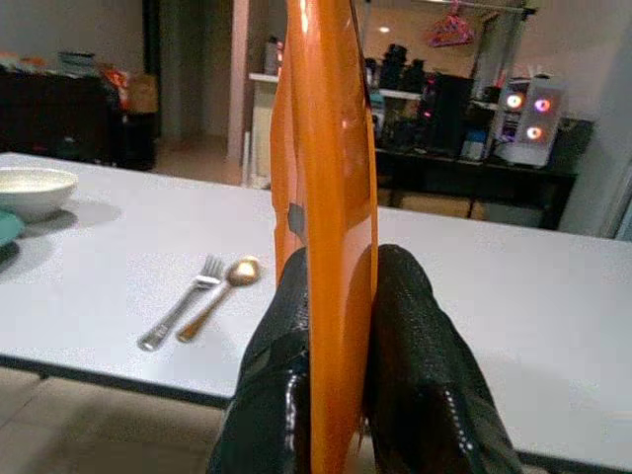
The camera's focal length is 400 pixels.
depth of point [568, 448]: 0.323 m.
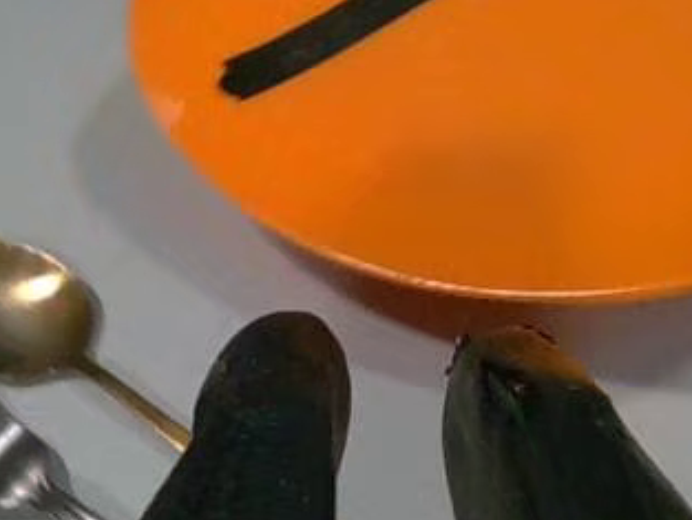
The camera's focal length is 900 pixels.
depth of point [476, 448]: 0.085 m.
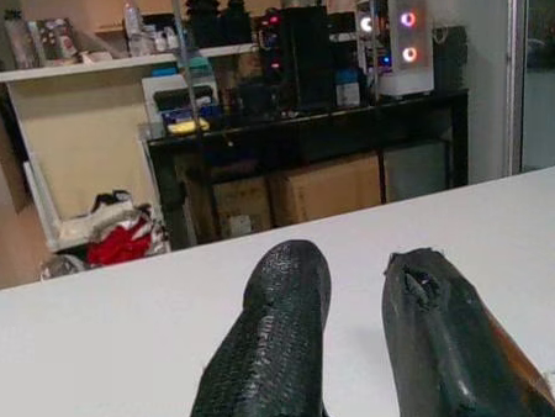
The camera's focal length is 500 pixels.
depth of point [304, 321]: 0.071 m.
